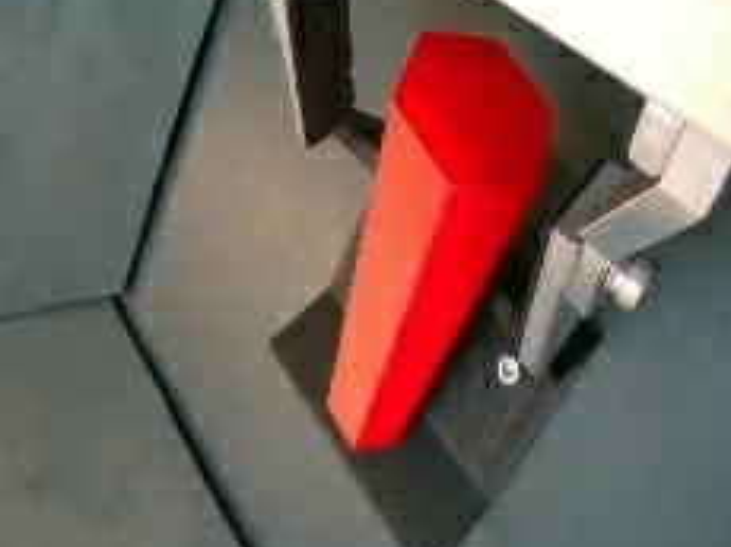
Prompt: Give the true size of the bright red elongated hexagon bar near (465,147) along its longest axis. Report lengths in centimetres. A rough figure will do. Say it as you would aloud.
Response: thirteen centimetres

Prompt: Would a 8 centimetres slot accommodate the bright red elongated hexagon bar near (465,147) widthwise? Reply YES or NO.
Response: YES

